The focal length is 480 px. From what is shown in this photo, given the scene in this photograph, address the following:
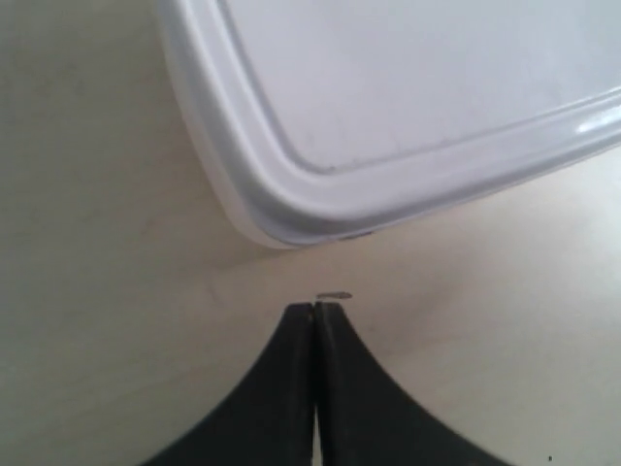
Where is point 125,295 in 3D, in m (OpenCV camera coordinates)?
(-0.060, 0.028, 0.158)

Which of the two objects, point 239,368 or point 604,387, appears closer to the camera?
point 239,368

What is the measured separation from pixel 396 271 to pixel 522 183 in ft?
0.248

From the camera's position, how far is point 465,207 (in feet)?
0.662

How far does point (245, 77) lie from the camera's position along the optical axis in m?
0.125

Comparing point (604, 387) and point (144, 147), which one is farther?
point (604, 387)

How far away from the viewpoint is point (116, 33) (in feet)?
0.592

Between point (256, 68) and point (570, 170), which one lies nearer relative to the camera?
point (256, 68)

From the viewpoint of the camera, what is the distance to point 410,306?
184 millimetres

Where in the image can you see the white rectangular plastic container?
(228, 189)

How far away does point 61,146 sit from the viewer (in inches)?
6.49

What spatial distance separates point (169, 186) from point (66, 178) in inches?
1.30

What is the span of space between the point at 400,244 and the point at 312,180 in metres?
0.080

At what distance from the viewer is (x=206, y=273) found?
0.166 meters

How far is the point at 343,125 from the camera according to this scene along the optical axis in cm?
12.8

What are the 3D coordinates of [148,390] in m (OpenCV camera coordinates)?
(-0.051, 0.057, 0.152)

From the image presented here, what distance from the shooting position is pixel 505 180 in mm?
140

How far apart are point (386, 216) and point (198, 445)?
0.079 meters
